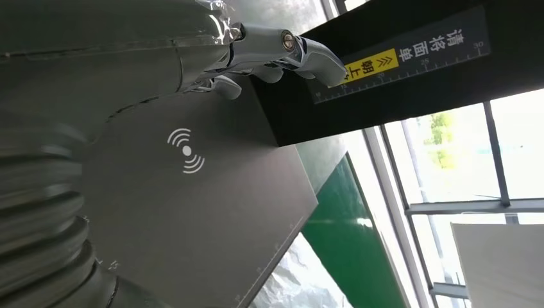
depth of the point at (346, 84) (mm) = 378
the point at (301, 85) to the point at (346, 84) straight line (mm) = 69
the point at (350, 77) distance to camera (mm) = 371
